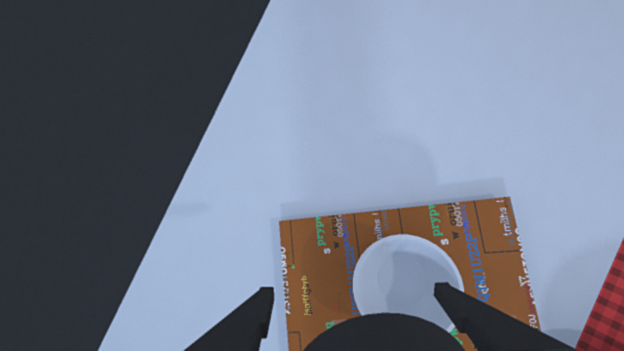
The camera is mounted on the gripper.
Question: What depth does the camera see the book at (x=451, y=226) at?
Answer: ~26.1 cm

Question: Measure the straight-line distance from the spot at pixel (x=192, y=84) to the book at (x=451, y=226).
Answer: ~162.9 cm

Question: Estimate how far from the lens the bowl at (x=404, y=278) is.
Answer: ~26.0 cm

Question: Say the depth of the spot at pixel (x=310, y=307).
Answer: ~27.9 cm

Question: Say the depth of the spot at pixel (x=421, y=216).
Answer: ~26.9 cm

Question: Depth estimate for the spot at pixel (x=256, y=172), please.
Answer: ~32.8 cm

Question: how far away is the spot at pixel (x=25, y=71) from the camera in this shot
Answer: ~188.8 cm

